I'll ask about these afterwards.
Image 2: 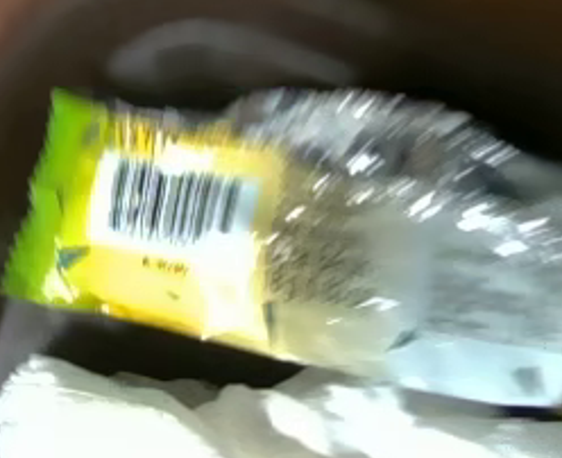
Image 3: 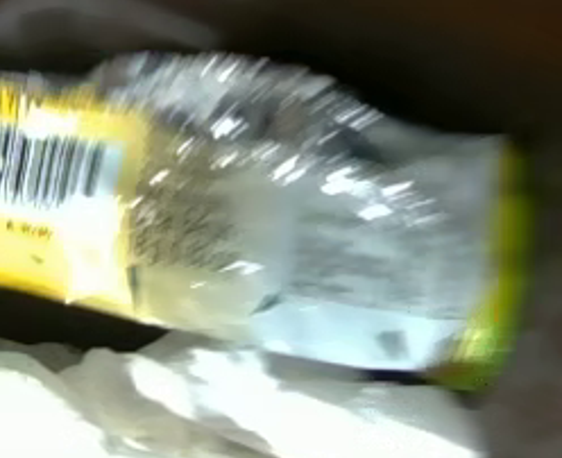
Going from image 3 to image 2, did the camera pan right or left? Left.
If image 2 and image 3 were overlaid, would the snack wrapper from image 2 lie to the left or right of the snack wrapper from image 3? Right.
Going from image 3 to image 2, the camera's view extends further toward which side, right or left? Left.
